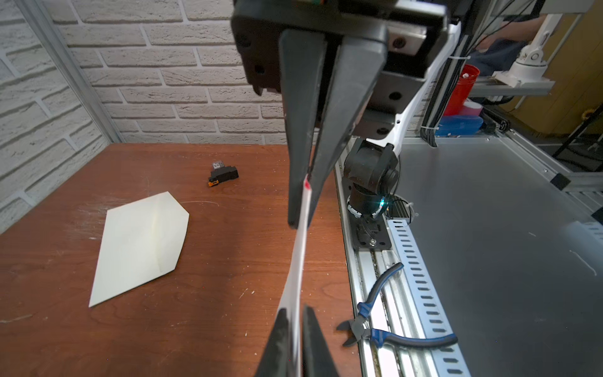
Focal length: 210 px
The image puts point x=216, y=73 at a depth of 0.586m.
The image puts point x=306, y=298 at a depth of 0.341m.
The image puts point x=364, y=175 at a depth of 0.355m.
